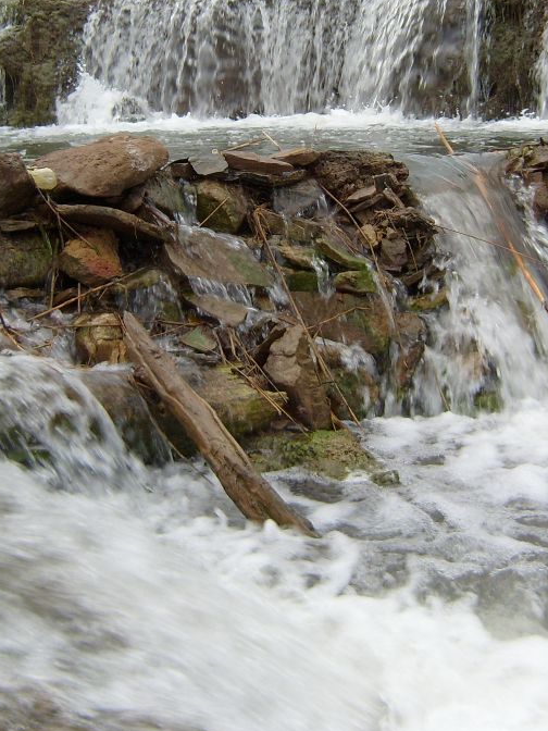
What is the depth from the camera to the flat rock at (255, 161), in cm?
459.8
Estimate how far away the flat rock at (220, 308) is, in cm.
394.5
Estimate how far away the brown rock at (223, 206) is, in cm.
444.1
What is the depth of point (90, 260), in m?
3.94
